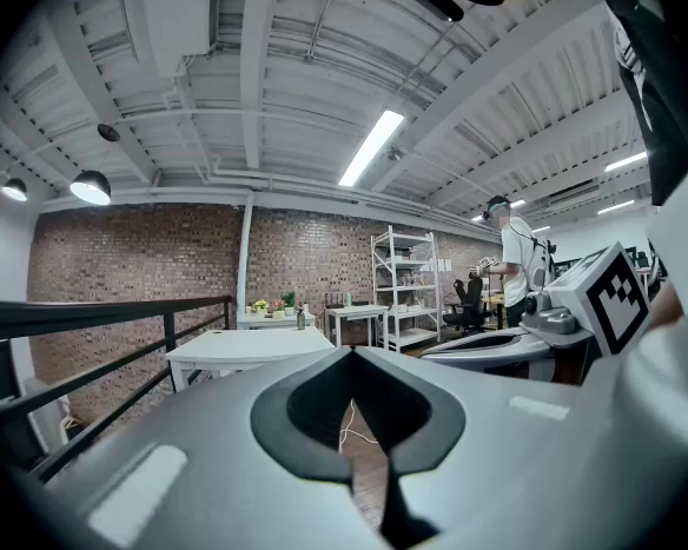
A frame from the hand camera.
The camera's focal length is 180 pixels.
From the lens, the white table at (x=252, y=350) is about 77 centimetres away.
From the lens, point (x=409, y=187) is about 306 centimetres away.
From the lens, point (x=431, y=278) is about 361 centimetres away.
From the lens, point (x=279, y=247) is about 251 centimetres away.
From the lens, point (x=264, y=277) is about 239 centimetres away.
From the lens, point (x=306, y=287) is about 261 centimetres away.
